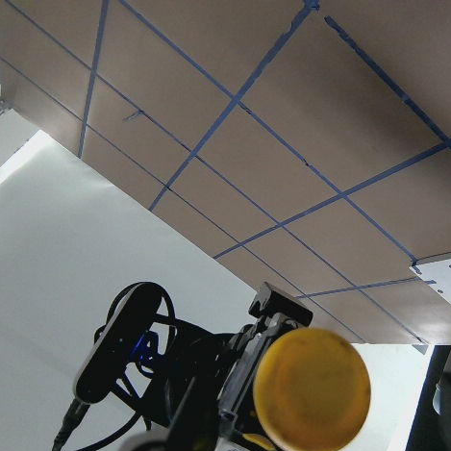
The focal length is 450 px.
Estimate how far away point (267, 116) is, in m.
0.710
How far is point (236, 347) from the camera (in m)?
0.260
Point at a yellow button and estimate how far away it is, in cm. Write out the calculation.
Pixel: (312, 387)
Opposite edges: (254, 391), (369, 391)
Span in the image = 369 - 254 = 115 px
Physical span ≈ 3.4 cm
Distance = focal length · physical span / span in the image = 450 · 3.4 / 115 = 13.3 cm
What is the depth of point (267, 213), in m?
0.977
